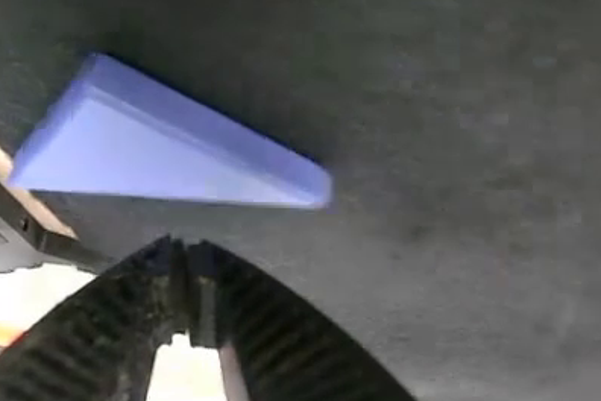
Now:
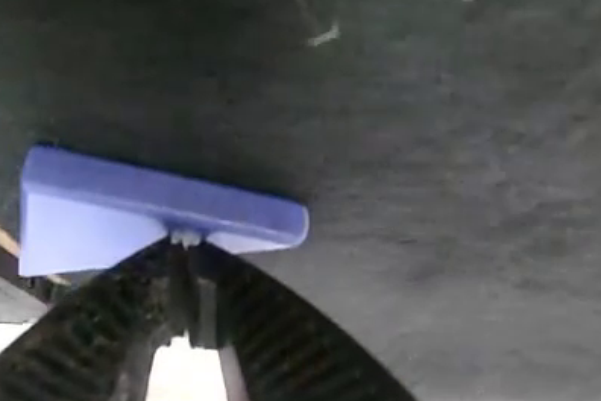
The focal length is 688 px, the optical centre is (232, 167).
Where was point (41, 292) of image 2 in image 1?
[33, 236]
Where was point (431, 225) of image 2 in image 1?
[432, 174]
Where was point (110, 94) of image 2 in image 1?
[145, 3]
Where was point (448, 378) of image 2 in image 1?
[421, 359]
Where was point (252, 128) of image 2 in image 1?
[277, 51]
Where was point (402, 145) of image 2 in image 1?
[418, 79]
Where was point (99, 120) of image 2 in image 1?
[129, 33]
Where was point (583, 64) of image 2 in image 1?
out of view
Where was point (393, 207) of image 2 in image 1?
[398, 151]
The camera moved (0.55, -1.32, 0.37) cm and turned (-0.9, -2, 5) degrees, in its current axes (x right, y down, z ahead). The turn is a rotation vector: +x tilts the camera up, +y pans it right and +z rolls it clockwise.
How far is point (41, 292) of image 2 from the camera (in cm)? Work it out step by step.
Match in image 1: (33, 236)
Lens distortion: small
With the camera's turn undone = (33, 236) rotated by (0.9, 2, -5) degrees = (65, 240)
Disparity in y = 240 - 292 = -52 px
Pixels from centre = 240 - 167 = 73 px
Depth = (focal length × move down - pixels from centre × move ahead) / disparity = (688 × (-1.32) - 73 × 0.37) / (-52) = (-908.16 - 27.01) / (-52) = -935.17 / (-52) = 18.0 cm
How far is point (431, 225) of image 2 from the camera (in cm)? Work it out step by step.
Match in image 1: (432, 174)
Lens distortion: small
With the camera's turn undone = (432, 174) rotated by (0.9, 2, -5) degrees = (458, 145)
Disparity in y = 145 - 225 = -80 px
Pixels from centre = 145 - 167 = -22 px
Depth = (focal length × move down - pixels from centre × move ahead) / disparity = (688 × (-1.32) - (-22) × 0.37) / (-80) = (-908.16 - (-8.14)) / (-80) = -900.02 / (-80) = 11.3 cm
